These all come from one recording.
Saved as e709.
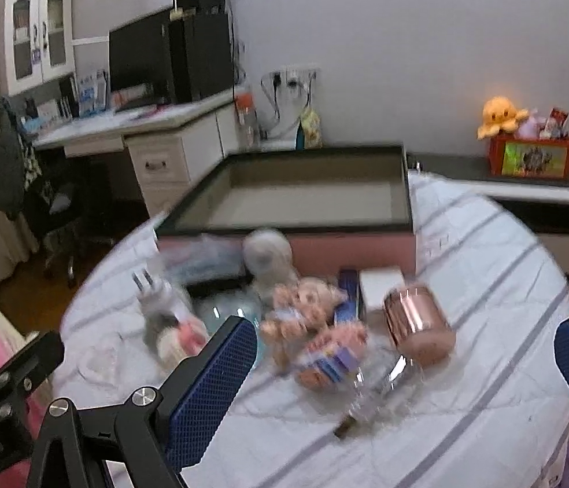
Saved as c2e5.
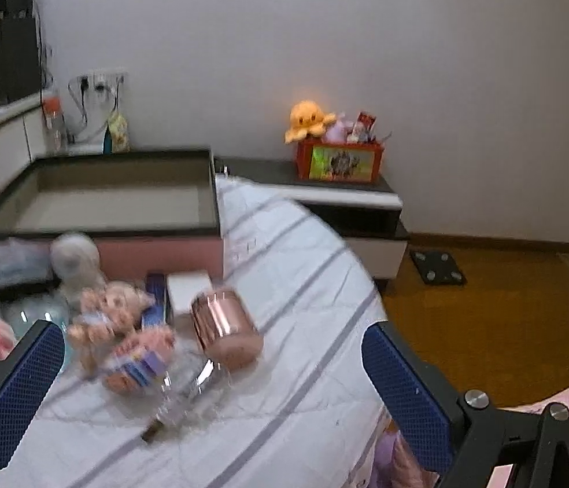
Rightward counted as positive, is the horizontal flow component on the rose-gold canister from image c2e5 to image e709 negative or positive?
Positive

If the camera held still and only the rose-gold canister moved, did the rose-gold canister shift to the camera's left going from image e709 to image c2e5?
Yes

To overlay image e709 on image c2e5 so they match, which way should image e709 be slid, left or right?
Left

